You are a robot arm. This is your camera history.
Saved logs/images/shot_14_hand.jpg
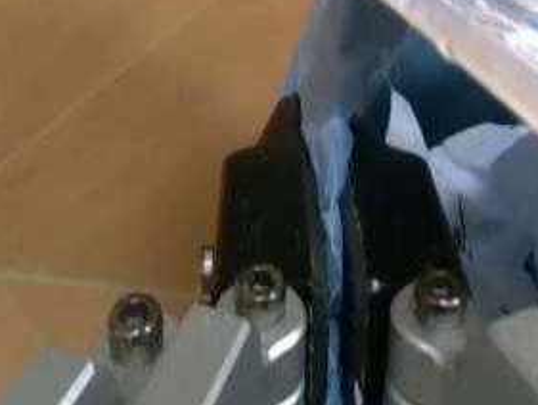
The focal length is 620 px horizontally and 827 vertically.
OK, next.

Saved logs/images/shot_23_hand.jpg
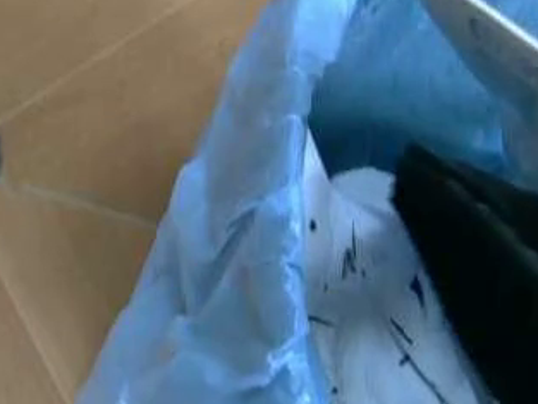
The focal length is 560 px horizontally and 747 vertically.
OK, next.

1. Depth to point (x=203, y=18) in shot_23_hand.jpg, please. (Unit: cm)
44.0 centimeters
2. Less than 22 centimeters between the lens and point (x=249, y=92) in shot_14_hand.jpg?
No
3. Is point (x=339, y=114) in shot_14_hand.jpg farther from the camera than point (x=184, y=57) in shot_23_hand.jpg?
No
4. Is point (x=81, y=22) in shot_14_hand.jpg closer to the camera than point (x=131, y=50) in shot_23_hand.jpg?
No
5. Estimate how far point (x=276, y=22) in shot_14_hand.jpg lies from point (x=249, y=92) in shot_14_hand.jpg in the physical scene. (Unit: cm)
7.2 centimeters
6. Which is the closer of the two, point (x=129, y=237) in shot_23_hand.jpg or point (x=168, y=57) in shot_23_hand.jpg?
Point (x=129, y=237) in shot_23_hand.jpg
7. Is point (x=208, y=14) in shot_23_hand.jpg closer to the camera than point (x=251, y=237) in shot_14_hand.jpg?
No
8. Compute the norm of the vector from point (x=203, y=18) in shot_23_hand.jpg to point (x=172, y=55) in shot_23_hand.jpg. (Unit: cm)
4.3 centimeters
